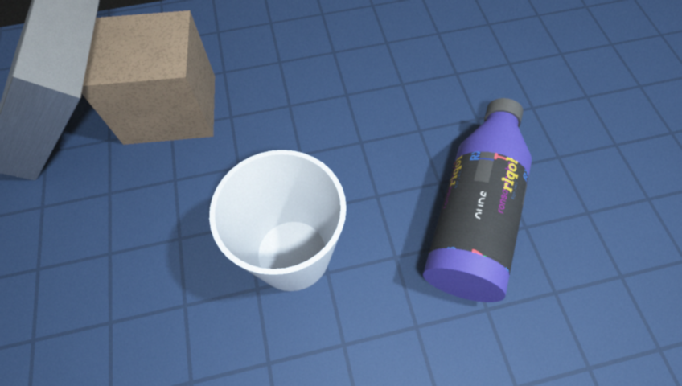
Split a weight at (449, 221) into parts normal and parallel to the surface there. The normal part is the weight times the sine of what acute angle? About 39°.
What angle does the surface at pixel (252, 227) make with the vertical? About 8°.
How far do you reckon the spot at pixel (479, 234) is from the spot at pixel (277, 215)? About 15 cm.
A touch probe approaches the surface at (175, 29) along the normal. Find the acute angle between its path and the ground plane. About 90°.
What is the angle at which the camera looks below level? About 64°.
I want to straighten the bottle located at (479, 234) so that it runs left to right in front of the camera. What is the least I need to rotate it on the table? About 70°.
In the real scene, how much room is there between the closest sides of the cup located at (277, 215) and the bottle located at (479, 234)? About 7 cm.
